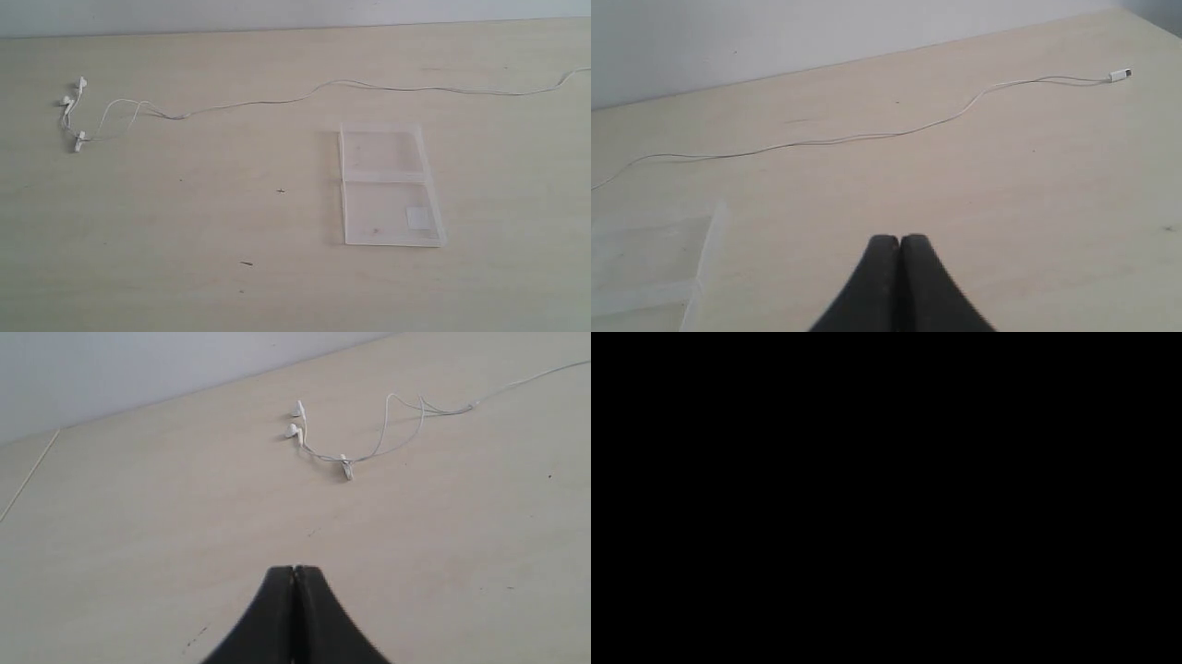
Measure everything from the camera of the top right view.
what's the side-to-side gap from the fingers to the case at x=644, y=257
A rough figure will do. 203 millimetres to the left.
